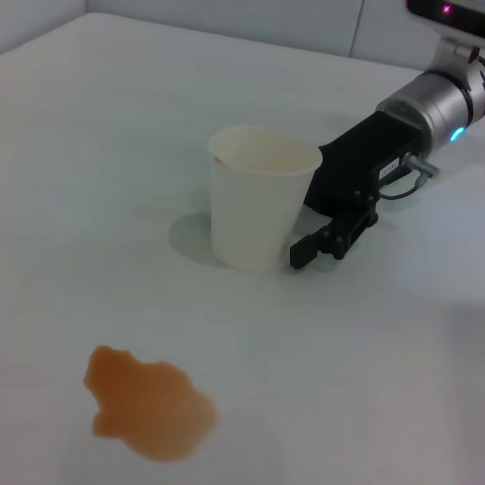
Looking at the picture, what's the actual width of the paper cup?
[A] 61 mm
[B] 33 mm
A
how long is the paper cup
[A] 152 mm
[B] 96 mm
B
